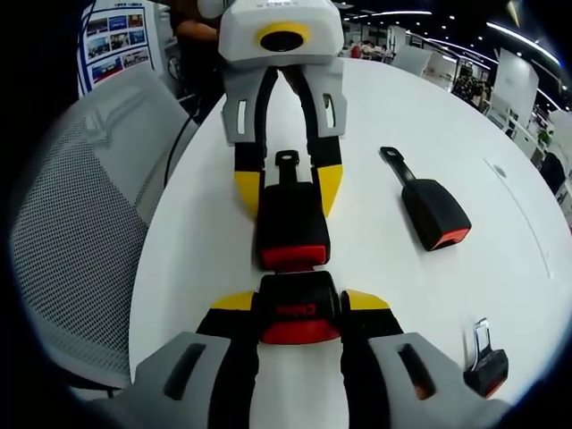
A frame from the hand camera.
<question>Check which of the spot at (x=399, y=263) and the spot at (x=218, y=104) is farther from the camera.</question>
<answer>spot at (x=218, y=104)</answer>
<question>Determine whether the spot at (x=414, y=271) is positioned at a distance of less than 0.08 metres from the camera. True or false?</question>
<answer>False.</answer>
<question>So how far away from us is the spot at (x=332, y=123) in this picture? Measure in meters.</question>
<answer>0.134</answer>
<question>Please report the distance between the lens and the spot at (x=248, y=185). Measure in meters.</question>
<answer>0.146</answer>
